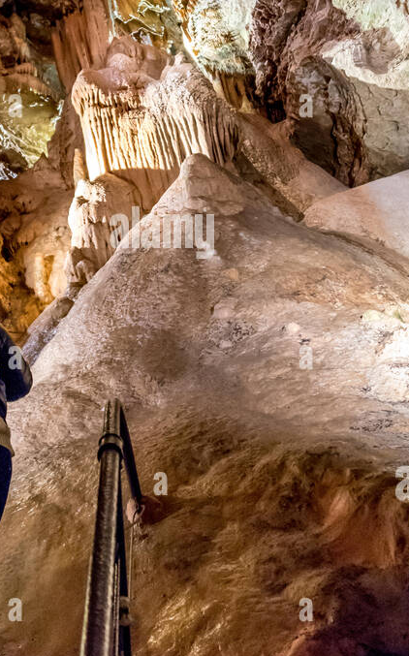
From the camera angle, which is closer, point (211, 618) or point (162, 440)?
point (211, 618)

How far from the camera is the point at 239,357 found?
19.6ft

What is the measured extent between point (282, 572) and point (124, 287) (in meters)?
4.24

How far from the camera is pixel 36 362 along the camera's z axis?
7323 mm

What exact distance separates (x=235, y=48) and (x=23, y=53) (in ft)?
15.5

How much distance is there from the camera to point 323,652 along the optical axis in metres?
2.59

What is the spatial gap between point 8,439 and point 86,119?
8.50 m

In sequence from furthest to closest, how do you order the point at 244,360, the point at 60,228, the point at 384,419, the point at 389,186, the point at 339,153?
1. the point at 60,228
2. the point at 339,153
3. the point at 389,186
4. the point at 244,360
5. the point at 384,419

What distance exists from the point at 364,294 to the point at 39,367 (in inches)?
132

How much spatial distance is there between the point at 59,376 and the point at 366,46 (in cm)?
624

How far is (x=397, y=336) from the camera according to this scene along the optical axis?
5854 millimetres

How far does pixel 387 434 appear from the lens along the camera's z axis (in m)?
4.28

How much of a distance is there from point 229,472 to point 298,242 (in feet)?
12.4

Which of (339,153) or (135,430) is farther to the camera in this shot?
(339,153)

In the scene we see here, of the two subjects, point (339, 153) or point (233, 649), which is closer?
point (233, 649)

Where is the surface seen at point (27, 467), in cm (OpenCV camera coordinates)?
(-137, 107, 523)

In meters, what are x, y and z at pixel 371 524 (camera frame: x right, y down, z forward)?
(0.77, 0.90, 3.26)

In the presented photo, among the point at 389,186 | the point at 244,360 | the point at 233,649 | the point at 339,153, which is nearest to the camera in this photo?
the point at 233,649

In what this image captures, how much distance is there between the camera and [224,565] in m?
3.45

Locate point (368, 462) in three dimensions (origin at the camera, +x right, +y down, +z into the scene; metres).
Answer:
(0.88, 0.72, 3.79)

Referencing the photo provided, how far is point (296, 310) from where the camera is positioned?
632 cm

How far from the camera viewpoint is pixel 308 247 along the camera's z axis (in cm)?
730

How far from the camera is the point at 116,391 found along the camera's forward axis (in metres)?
5.90
